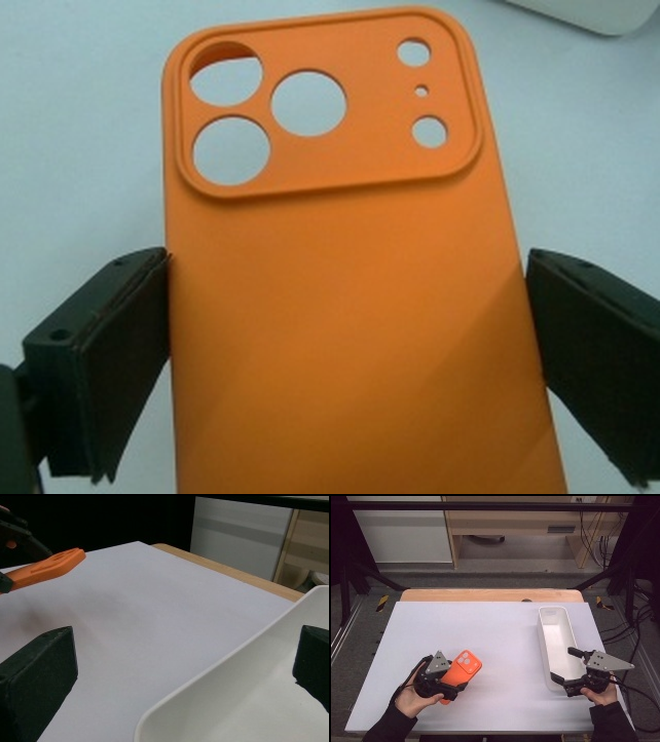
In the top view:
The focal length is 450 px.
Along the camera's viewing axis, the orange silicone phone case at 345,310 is 85mm out.
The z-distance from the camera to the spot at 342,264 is 86mm.
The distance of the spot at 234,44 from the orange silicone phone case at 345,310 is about 61mm.
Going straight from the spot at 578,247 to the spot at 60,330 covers 214mm.
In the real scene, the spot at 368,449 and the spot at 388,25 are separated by 85mm, point to point.
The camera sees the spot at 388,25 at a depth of 96mm.
